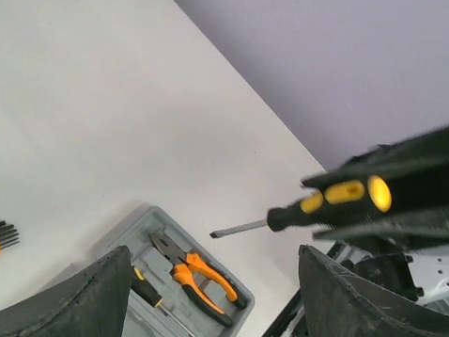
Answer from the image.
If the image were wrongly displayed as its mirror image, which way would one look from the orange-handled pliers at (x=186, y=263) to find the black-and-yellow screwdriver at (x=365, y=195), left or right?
left

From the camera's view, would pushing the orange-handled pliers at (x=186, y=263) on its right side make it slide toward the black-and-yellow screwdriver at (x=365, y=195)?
no

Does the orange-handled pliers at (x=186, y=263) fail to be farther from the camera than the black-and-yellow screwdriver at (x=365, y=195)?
no

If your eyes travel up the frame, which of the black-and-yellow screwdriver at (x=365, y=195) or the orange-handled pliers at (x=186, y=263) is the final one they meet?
the black-and-yellow screwdriver

